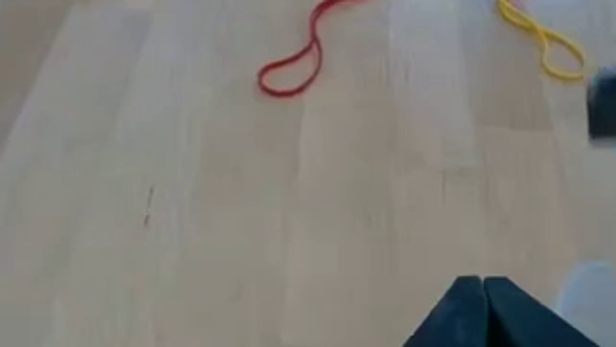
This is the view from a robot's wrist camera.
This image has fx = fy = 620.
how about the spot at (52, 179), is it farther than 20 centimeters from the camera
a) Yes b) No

a

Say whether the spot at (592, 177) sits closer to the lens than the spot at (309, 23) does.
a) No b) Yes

b

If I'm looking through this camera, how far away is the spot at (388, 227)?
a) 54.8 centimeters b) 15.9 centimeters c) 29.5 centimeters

c

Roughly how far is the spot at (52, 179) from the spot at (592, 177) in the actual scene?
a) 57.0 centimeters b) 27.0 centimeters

b

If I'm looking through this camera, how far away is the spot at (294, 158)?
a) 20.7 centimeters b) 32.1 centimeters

b

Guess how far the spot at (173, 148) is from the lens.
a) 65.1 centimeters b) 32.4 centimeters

b

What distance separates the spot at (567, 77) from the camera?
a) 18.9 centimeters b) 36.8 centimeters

b

